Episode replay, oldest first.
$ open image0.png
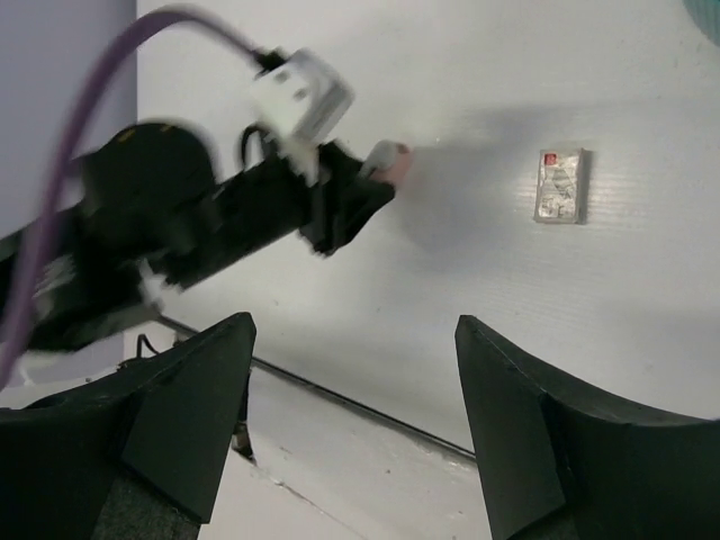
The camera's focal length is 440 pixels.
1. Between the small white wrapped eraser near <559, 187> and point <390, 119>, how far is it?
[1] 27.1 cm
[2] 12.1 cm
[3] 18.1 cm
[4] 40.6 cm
3
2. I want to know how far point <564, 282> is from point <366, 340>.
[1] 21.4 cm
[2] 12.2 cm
1
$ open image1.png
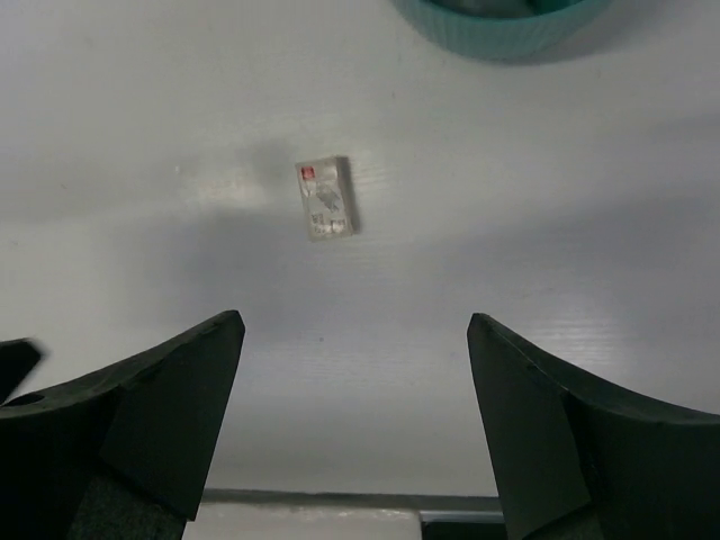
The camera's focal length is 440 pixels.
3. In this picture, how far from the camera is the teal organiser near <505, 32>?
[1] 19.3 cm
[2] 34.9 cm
1
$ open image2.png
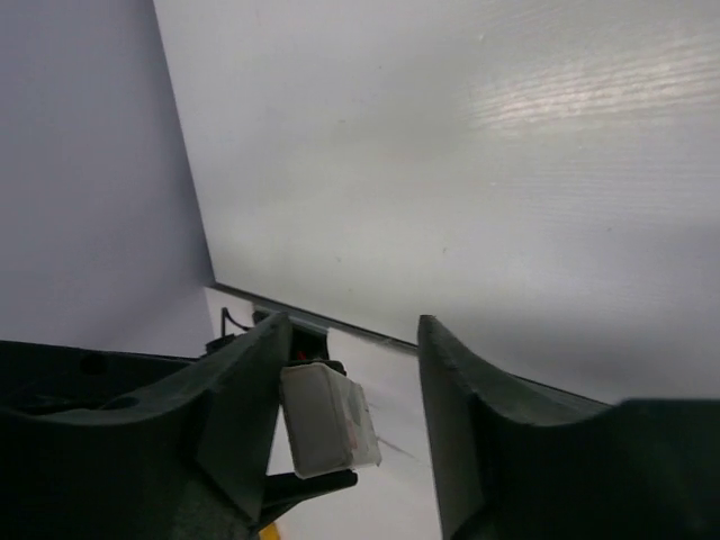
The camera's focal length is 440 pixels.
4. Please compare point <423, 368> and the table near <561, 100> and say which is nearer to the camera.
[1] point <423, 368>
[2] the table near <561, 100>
1
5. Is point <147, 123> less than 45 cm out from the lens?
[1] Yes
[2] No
2
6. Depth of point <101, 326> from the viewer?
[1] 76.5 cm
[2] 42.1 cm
1
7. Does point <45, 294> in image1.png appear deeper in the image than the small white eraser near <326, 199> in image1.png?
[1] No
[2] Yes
2
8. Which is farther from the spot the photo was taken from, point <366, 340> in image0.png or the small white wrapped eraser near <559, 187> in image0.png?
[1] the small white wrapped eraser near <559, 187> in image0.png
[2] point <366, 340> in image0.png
2
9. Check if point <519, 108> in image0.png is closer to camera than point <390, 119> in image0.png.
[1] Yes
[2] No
1
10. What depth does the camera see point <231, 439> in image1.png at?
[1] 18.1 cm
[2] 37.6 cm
2
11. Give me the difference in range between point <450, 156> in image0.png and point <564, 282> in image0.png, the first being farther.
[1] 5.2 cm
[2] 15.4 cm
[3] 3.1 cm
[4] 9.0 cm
1
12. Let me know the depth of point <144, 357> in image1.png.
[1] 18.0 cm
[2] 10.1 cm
2
